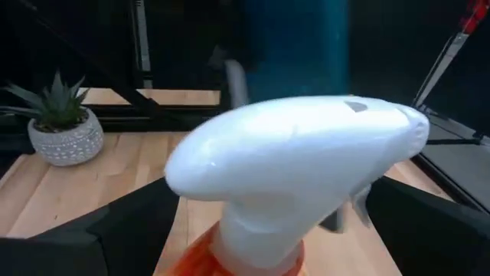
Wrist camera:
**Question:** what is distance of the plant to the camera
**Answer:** about 352 mm

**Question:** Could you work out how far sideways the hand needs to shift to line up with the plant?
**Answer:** left: 283 mm

